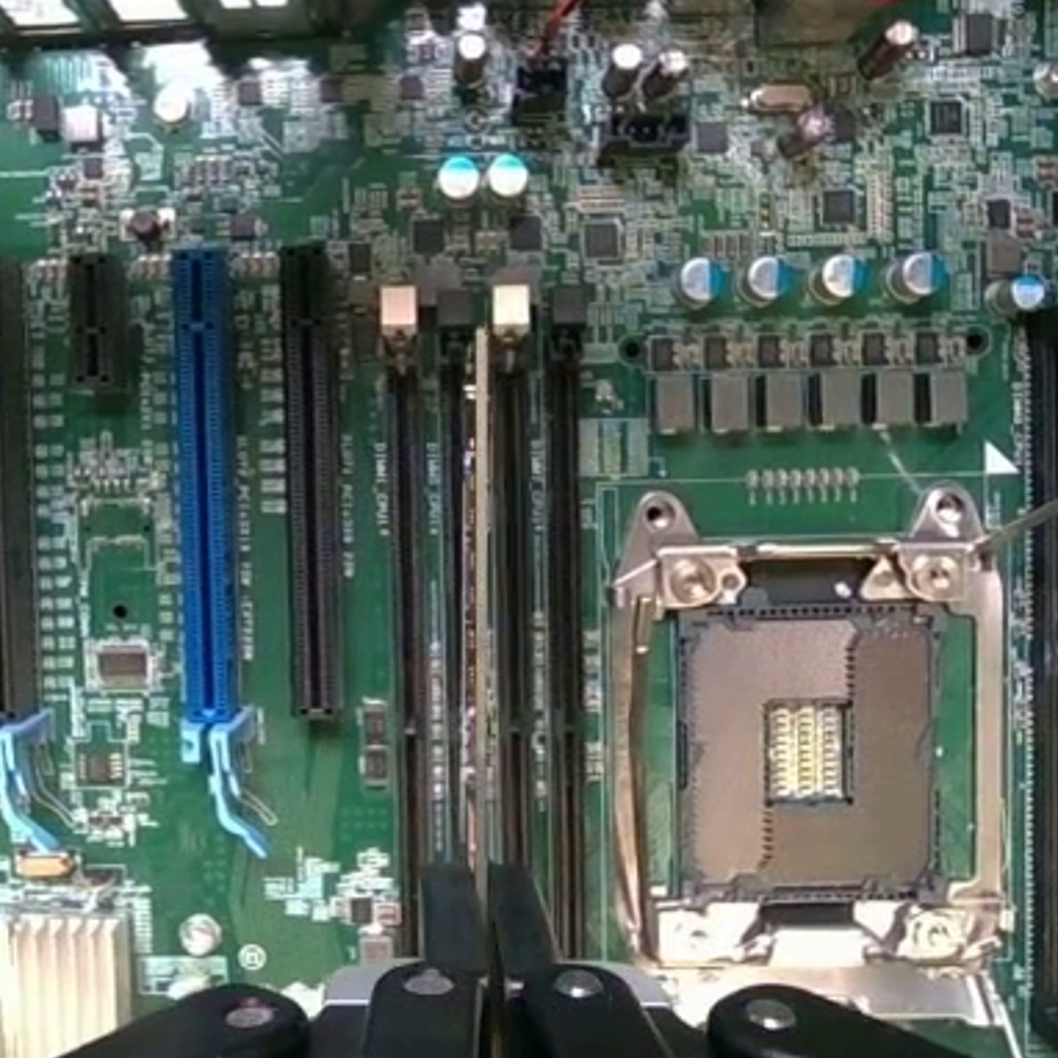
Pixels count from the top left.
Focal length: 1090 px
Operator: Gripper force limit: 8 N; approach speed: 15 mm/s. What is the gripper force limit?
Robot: The gripper force limit is 8 N.
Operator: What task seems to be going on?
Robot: A gripper seems to be inserting or removing a memory module on a circuit board.
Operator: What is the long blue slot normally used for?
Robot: It is normally used to plug an expansion card, such as a graphics card, into the board.
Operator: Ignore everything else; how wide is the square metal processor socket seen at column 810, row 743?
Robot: 4.9 centimeters
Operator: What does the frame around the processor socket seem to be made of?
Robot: Shiny metal
